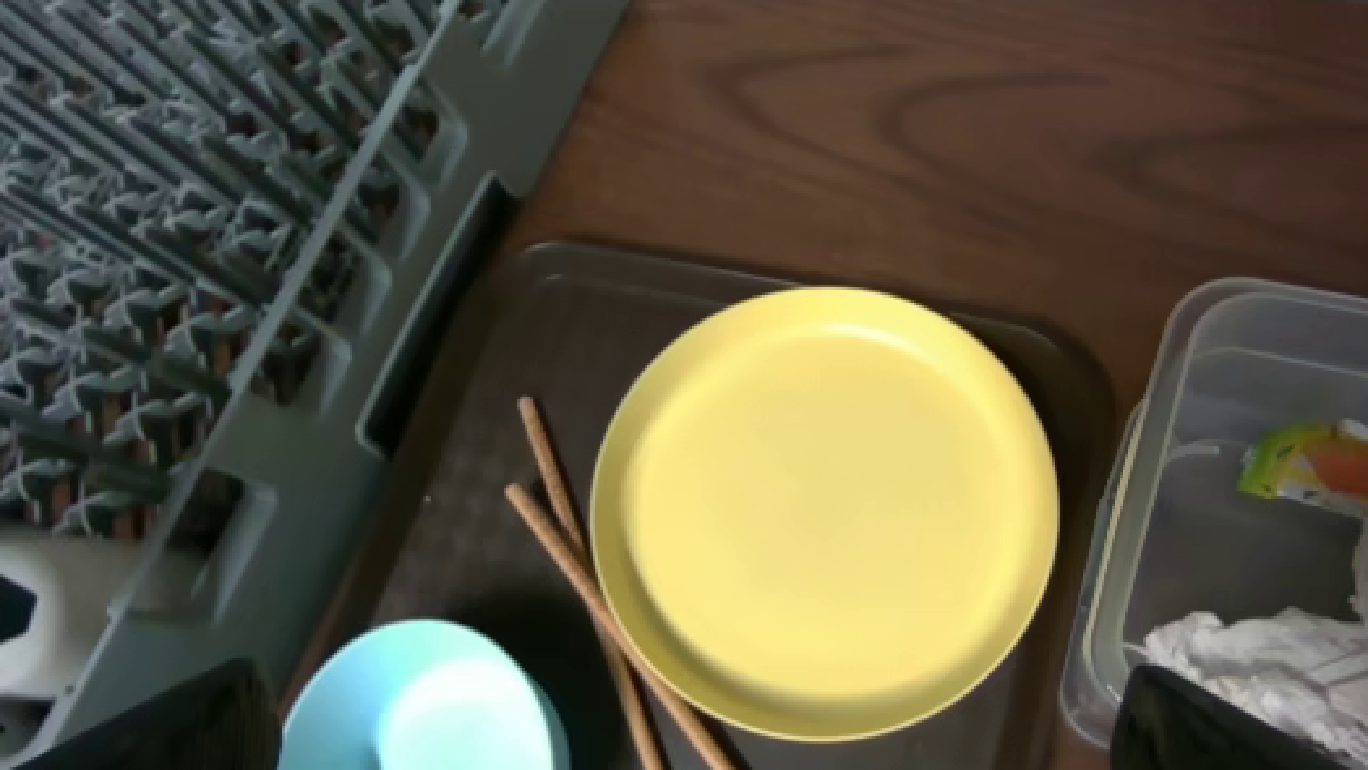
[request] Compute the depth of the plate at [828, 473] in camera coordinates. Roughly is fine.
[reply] 36 cm
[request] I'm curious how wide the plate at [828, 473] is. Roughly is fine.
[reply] 18 cm
